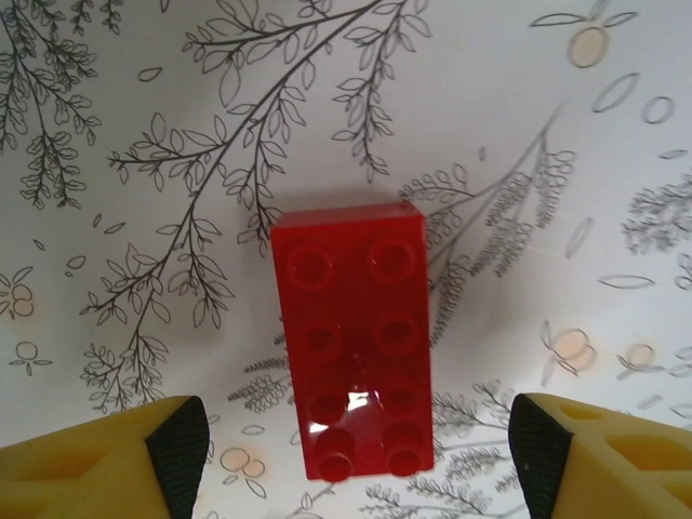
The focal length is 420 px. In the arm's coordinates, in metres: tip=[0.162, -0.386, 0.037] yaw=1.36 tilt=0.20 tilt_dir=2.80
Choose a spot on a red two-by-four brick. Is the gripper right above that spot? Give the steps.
Red two-by-four brick: pixel (351, 336)
Going straight down, the gripper lands at: (357, 410)
Gap right in the picture ≈ -0.001 m
Gap up in the picture ≈ 0.018 m
Picture right, in the arm's axes = (cos(yaw), sin(yaw)) = (cos(1.36), sin(1.36)) = (0.209, 0.978)
Picture up, in the arm's axes = (-sin(yaw), cos(yaw)) = (-0.978, 0.209)
Move = gap right × picture right + gap up × picture up = -0.001 × (0.209, 0.978) + 0.018 × (-0.978, 0.209) = (-0.018, 0.003) m
Target = tip + move = (0.162, -0.386) + (-0.018, 0.003) = (0.144, -0.383) m
Distance to move = √((-0.018)² + 0.003²) = 0.018 m
Lined up (within 0.02 m)? 0.018 < 0.02, so yes
